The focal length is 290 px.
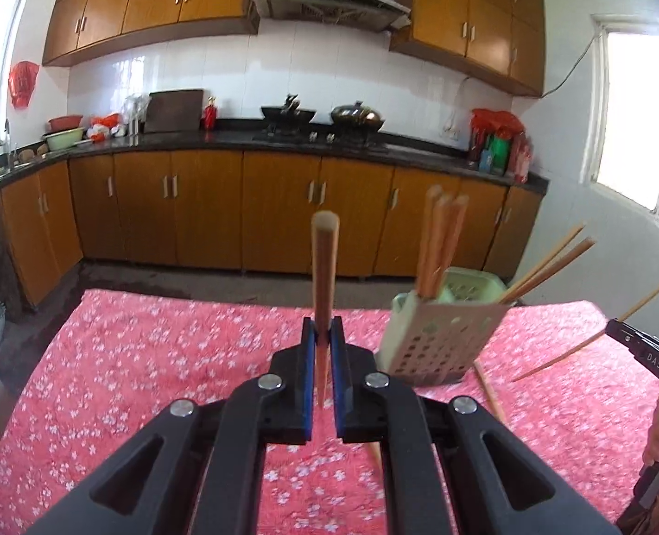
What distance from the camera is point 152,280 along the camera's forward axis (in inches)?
54.82

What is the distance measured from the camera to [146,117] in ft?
4.609

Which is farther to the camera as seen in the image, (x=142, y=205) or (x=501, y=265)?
(x=501, y=265)

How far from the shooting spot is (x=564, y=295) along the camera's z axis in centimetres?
133.2

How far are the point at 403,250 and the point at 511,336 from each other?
1.191 metres

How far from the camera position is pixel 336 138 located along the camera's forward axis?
4.766 ft

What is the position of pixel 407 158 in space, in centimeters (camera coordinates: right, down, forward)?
(41.0, -56.3, 136.8)

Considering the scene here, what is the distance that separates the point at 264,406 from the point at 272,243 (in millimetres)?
1446

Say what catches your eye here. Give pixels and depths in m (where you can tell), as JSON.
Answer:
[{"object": "pale green perforated utensil holder", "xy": [440, 339], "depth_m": 0.285}, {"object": "pink floral cloth", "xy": [138, 362], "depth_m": 0.280}, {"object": "wooden chopstick", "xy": [325, 269]}, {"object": "loose chopstick", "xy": [493, 394], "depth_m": 0.313}]

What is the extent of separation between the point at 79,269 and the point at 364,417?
2046 mm

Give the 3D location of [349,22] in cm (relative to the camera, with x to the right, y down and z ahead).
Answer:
(13.6, -151.6, 127.9)

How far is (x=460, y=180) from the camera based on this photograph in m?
1.401

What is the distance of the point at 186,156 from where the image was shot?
1172 millimetres

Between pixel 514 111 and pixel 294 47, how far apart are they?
1.731m

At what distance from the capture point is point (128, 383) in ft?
0.820

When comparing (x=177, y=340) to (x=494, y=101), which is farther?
(x=494, y=101)

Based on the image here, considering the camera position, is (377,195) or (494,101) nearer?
(377,195)

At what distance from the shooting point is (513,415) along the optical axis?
0.282 meters
